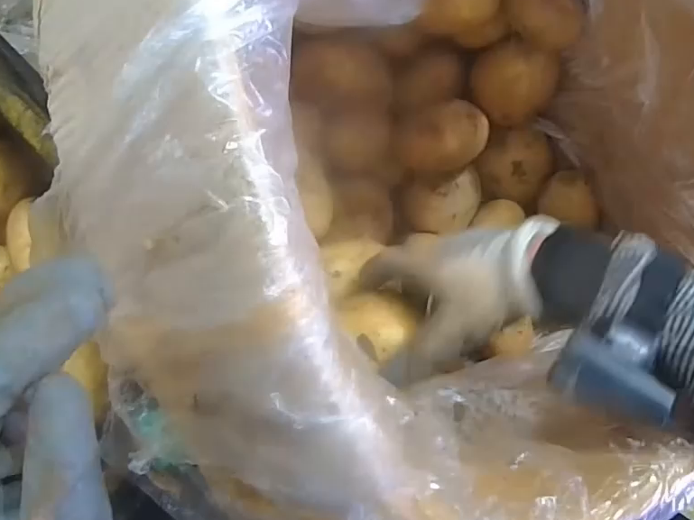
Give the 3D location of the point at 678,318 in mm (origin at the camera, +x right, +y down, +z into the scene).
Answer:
(174, 32, 254)

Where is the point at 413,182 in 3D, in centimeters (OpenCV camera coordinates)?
(6.5, -7.6, 53.7)

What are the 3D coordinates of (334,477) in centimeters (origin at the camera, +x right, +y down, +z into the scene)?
(-0.5, 8.8, 21.3)

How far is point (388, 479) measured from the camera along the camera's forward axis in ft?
0.710

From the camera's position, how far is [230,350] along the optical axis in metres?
0.219

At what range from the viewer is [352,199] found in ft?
1.651

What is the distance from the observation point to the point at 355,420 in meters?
0.212

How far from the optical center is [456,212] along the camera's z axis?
1.752 ft

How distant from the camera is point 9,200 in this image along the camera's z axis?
1.297ft

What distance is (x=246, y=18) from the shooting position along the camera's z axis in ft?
0.645

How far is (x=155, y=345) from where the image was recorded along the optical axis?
0.816 ft

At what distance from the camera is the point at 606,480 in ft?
0.820

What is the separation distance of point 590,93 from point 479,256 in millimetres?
237
